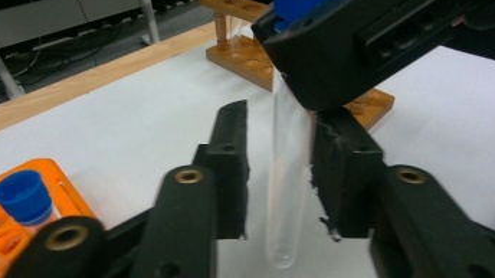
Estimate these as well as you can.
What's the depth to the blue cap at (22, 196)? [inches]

Approximately 4.6 inches.

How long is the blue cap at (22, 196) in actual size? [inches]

Approximately 0.9 inches.

